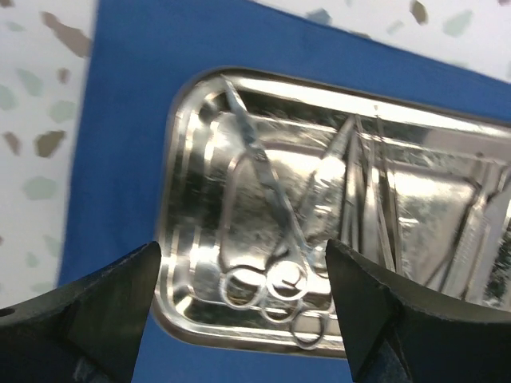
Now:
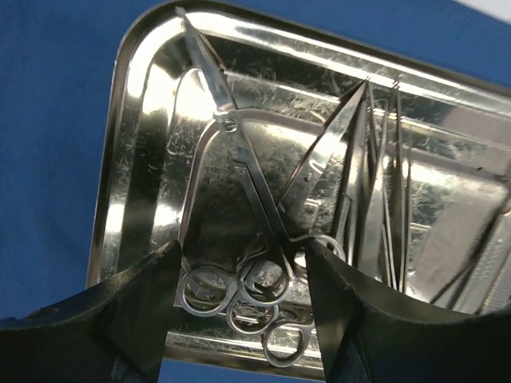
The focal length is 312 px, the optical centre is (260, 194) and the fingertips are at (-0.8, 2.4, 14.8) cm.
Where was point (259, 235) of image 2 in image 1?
[282, 240]
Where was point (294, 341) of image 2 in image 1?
[316, 327]
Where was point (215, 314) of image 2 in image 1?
[250, 308]
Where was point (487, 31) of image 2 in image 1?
[439, 72]
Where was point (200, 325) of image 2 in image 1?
[239, 317]
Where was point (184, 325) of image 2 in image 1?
[226, 319]
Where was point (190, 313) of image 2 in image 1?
[231, 308]
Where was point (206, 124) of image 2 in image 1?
[236, 155]
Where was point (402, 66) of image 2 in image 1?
[380, 102]
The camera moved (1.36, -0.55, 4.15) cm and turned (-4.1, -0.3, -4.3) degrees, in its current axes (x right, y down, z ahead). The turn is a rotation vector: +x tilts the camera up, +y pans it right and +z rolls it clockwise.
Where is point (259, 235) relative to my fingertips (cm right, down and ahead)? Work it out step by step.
Same point in image 1: (282, 240)
Lens distortion: small
With the camera's turn undone = (282, 240) rotated by (4.1, 0.3, 4.3) degrees = (281, 219)
Parallax in x = 281 - 259 = 22 px
Pixels from centre = 281 - 260 = 21 px
Depth = (focal length * move right - pixels from centre * move ahead) / parallax = (312 * 1.36 - 21 * 4.15) / 22 = (424.32 - 87.15) / 22 = 337.17 / 22 = 15.3 cm
Right of the camera = (x - centre x) * depth / focal length = (259 - 260) * 15.3 / 312 = 0.0 cm
Down from the camera = (y - centre y) * depth / focal length = (235 - 194) * 15.3 / 312 = 2.0 cm
From the fingertips = (right, down, depth) - fingertips = (0.0, 2.0, 15.3) - (-0.8, 2.4, 14.8) = (0.8, -0.4, 0.5) cm
Would the fingertips close on that exact spot? maybe
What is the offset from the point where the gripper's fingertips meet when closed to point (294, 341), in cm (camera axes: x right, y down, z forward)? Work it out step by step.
Same point in image 1: (316, 327)
Lens distortion: small
With the camera's turn undone = (316, 327) rotated by (4.1, 0.3, 4.3) degrees = (307, 305)
Parallax in y = 305 - 341 = -36 px
Pixels from centre = 305 - 194 = 111 px
Depth = (focal length * move down - pixels from centre * move ahead) / parallax = (312 * (-0.55) - 111 * 4.15) / (-36) = (-171.6 - 460.65) / (-36) = -632.25 / (-36) = 17.6 cm
Right of the camera = (x - centre x) * depth / focal length = (294 - 260) * 17.6 / 312 = 1.9 cm
Down from the camera = (y - centre y) * depth / focal length = (341 - 194) * 17.6 / 312 = 8.3 cm
From the fingertips = (right, down, depth) - fingertips = (1.9, 8.3, 17.6) - (-0.8, 2.4, 14.8) = (2.7, 5.9, 2.8) cm
Would the fingertips close on that exact spot? no
